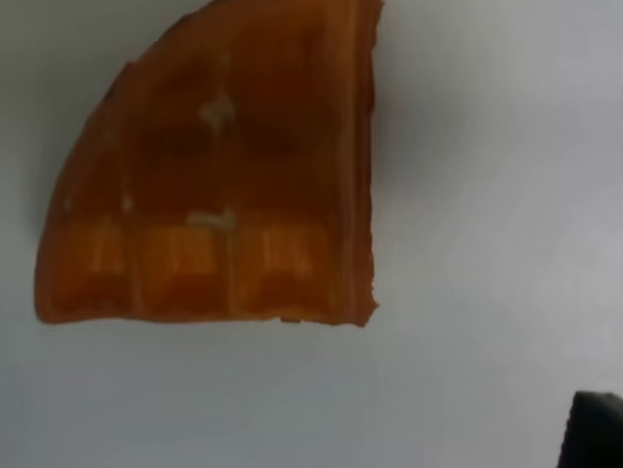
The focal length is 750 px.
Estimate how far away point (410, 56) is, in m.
0.185
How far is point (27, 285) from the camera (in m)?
0.221
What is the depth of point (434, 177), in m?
0.192
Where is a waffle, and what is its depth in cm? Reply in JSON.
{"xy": [210, 198], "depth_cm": 16.9}
